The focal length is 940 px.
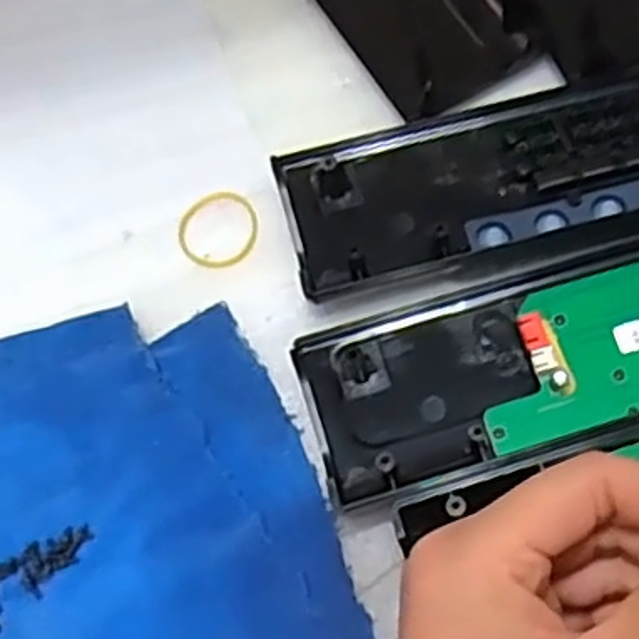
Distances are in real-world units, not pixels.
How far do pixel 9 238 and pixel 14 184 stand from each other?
2.2cm

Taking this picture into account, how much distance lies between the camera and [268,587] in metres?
0.30

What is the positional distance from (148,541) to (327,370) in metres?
0.08

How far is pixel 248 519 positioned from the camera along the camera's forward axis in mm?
309

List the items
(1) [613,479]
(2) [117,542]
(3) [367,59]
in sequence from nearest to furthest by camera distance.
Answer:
1. (1) [613,479]
2. (2) [117,542]
3. (3) [367,59]

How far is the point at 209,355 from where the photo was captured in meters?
0.33

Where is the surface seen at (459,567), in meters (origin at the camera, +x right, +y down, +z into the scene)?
(0.031, 0.056, 0.205)

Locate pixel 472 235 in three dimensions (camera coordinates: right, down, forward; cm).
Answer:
(5.5, -3.0, 33.8)

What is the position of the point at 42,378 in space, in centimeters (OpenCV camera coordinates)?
(-9.0, 2.1, 33.4)

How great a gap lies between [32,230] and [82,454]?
0.10 metres

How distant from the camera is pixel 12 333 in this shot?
355 millimetres

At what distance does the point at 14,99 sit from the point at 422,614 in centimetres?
28.1

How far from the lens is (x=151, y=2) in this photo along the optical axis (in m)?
0.42

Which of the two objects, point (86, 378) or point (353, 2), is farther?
point (353, 2)

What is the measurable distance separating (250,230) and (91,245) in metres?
0.06

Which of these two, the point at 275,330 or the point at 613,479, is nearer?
the point at 613,479

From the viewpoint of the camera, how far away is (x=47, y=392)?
0.33 m

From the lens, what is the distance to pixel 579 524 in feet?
0.70

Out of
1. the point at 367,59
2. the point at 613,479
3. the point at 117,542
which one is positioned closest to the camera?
the point at 613,479

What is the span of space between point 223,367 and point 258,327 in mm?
25

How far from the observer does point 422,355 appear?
0.33m

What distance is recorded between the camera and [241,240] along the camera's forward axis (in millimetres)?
361
